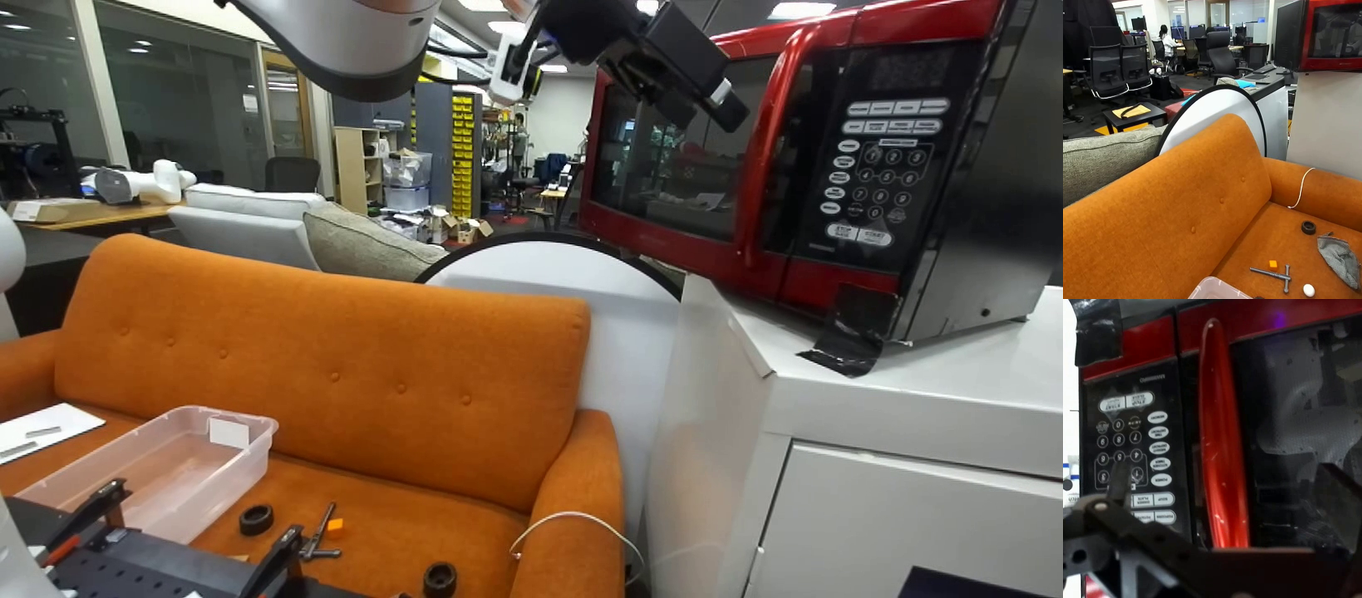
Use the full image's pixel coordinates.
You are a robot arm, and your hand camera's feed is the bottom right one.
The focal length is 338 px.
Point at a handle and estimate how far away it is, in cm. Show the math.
Pixel: (1220, 442)
Endpoints: (1199, 436), (1240, 431)
Span in pixels = sqrt((1240 - 1199)^2 + (436 - 431)^2) = 41 px
Real span ≈ 2.8 cm
Depth = focal length * real span / span in pixels = 338 * 2.8 / 41 = 23.1 cm
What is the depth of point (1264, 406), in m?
0.256
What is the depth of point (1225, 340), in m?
0.250
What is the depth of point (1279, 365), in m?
0.253
